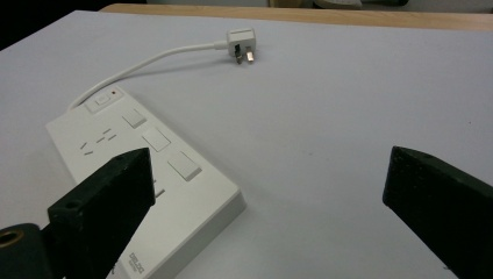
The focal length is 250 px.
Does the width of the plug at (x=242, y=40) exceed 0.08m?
no
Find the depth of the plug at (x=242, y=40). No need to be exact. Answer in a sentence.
From where the picture was taken, the plug at (x=242, y=40) is about 0.30m away.
